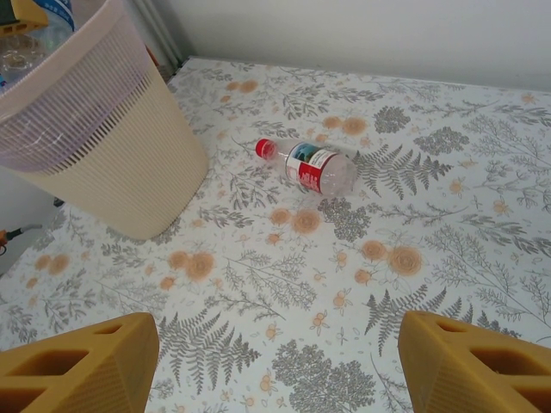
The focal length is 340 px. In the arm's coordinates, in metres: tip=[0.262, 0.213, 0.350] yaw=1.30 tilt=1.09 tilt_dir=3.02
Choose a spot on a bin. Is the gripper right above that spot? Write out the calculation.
Bin: at (120, 163)
Spot straight below the gripper: (366, 409)
Error right in the picture ≈ -0.263 m
Error up in the picture ≈ 0.273 m
Picture right, in the arm's axes = (cos(yaw), sin(yaw)) = (cos(1.30), sin(1.30)) = (0.267, 0.964)
Picture up, in the arm's axes = (-sin(yaw), cos(yaw)) = (-0.964, 0.267)
Move = error right × picture right + error up × picture up = -0.263 × (0.267, 0.964) + 0.273 × (-0.964, 0.267) = (-0.333, -0.181) m
Goal = tip + move = (0.262, 0.213) + (-0.333, -0.181) = (-0.071, 0.032) m
Length of the move = √((-0.333)² + (-0.181)²) = 0.379 m
Lined up (within 0.02 m)? 0.379 ≥ 0.02, so no
